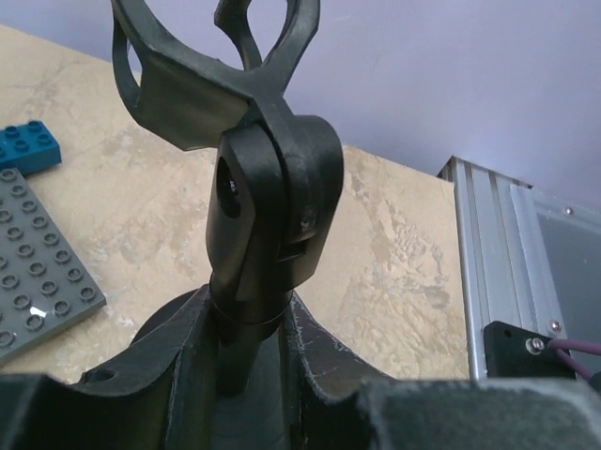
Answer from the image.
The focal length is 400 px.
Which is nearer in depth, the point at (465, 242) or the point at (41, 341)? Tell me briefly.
I'd say the point at (41, 341).
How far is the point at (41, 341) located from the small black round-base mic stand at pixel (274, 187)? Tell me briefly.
22.8 centimeters or so.
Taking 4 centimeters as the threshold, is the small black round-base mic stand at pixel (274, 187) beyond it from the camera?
Yes
